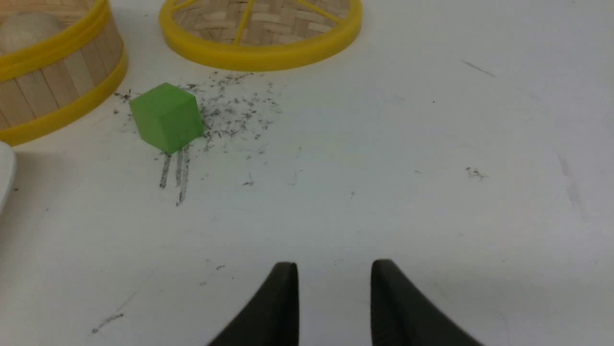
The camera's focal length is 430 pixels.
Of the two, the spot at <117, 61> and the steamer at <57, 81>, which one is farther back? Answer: It would be the spot at <117, 61>.
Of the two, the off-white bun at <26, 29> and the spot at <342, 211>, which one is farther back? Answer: It would be the off-white bun at <26, 29>.
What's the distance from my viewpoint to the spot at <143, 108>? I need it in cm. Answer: Looks like 31.3 centimetres.
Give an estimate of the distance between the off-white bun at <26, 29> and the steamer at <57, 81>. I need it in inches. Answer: My estimate is 1.8 inches.
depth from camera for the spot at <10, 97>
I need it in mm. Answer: It's roughly 313 millimetres from the lens.
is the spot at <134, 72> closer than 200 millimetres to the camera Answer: No
